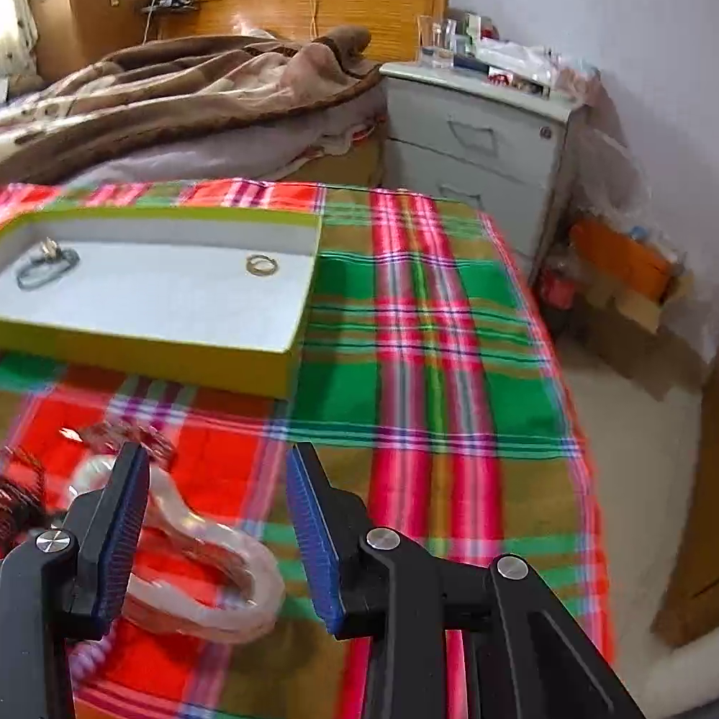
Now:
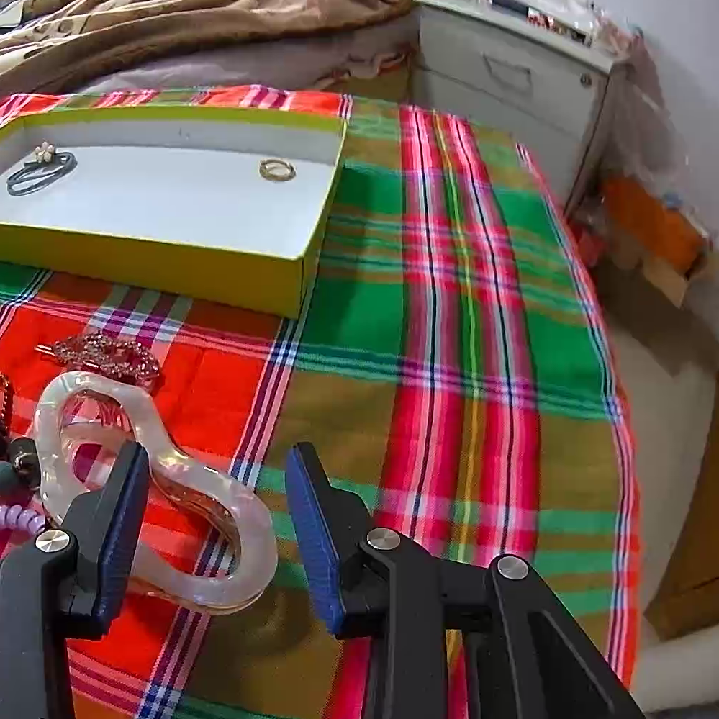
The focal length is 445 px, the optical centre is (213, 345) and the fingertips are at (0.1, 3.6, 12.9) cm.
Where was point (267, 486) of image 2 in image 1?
[272, 538]
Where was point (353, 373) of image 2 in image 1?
[335, 442]
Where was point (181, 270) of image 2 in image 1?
[184, 363]
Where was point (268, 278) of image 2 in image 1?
[260, 368]
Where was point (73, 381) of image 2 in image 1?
[100, 464]
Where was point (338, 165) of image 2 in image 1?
[316, 256]
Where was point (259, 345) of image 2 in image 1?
[255, 424]
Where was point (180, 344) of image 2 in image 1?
[189, 427]
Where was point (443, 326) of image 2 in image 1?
[412, 395]
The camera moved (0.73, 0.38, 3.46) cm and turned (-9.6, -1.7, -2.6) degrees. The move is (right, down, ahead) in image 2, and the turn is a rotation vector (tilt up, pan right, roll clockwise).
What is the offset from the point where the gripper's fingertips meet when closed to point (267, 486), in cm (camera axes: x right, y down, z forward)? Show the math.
Same point in image 1: (272, 538)
Lens distortion: too large to triangulate
Estimated depth ~ 14.6 cm
Right of the camera ~ 1.9 cm
Down from the camera ~ 4.8 cm
Offset = (right, down, depth) - fingertips = (1.9, 4.8, 14.6) - (0.1, 3.6, 12.9) = (1.8, 1.2, 1.7) cm
Between the fingers? maybe
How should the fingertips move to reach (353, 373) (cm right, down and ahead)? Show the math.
Same point in image 1: (335, 442)
Lens distortion: small
With the camera's turn undone = (335, 442) rotated by (9.6, 1.7, 2.6) degrees = (344, 372)
Parallax in x = 344 - 353 = -9 px, too small to triangulate
Estimated depth ~ 16.9 cm
Right of the camera ~ 5.5 cm
Down from the camera ~ 1.1 cm
Offset = (right, down, depth) - fingertips = (5.5, 1.1, 16.9) - (0.1, 3.6, 12.9) = (5.4, -2.5, 4.0) cm
Between the fingers? no
